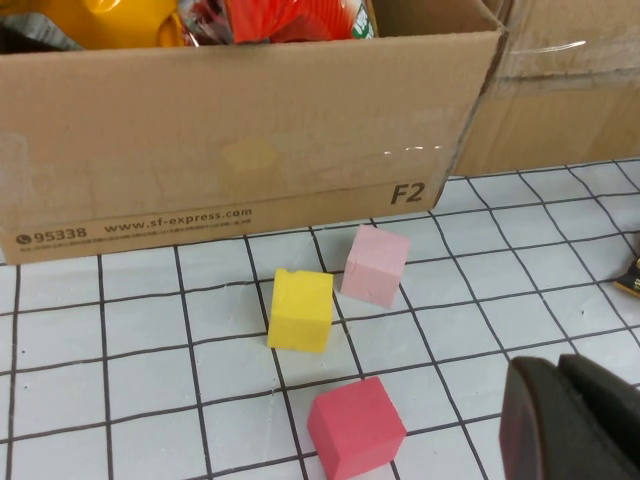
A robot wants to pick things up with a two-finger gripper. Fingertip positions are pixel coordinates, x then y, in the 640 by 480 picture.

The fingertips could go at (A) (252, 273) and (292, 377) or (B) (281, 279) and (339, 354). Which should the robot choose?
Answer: B

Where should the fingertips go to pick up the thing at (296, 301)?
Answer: [[252, 314], [341, 325]]

